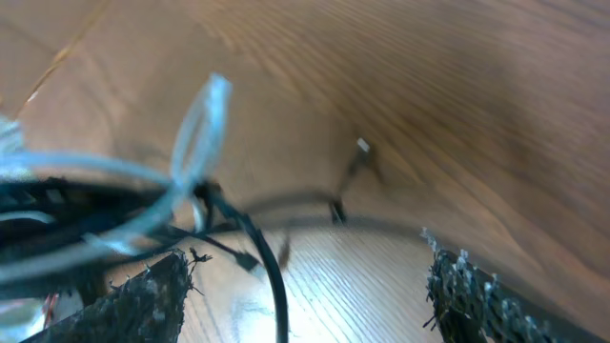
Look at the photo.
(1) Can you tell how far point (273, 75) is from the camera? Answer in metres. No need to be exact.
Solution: Approx. 0.42 m.
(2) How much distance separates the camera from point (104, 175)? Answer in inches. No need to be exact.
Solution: Approx. 20 in.
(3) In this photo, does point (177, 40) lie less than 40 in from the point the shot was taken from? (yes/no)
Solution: Yes.
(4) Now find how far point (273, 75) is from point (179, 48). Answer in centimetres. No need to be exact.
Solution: Approx. 23 cm.
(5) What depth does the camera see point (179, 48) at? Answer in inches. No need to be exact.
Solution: Approx. 21 in.
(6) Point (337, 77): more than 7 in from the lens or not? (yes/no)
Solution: Yes.
